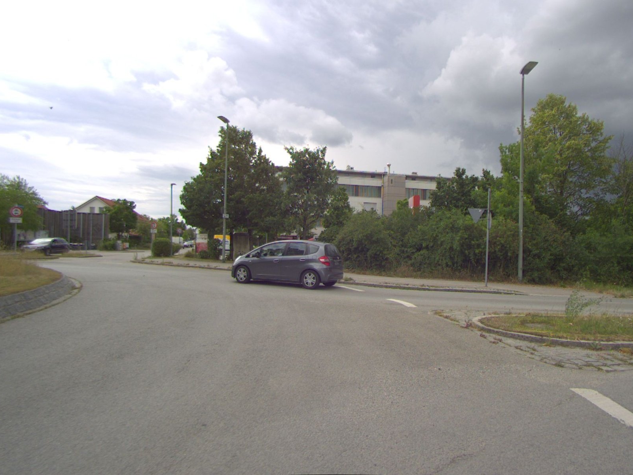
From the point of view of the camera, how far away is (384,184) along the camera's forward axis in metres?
70.6

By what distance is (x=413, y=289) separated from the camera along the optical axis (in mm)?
11346

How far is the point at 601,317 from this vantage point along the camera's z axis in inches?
258

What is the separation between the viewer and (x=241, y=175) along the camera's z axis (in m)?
25.4

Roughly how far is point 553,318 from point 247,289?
262 inches

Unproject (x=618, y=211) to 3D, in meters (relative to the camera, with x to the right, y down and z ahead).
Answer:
(12.80, -1.03, 15.87)

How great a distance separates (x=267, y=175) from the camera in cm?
2743

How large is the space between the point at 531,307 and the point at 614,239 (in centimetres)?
1063

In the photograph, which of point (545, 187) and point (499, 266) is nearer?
point (499, 266)

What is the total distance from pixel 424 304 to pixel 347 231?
32.4 feet

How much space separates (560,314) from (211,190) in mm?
21796

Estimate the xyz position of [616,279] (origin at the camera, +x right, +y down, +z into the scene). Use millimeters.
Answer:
(11692, 1562, 14575)

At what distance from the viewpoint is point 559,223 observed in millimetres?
15698

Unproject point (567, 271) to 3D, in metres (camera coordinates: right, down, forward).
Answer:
(10.20, 1.32, 15.29)

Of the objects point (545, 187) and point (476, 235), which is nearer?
point (476, 235)

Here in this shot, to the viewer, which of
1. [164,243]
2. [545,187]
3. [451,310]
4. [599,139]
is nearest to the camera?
[451,310]

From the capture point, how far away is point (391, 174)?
230ft

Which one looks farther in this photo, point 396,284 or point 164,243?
point 164,243

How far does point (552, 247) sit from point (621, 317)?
9946 mm

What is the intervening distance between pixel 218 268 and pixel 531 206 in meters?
14.5

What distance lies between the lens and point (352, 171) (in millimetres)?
73057

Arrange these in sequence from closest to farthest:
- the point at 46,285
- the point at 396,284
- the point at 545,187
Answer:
the point at 46,285, the point at 396,284, the point at 545,187

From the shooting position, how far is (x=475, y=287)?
12.4 m
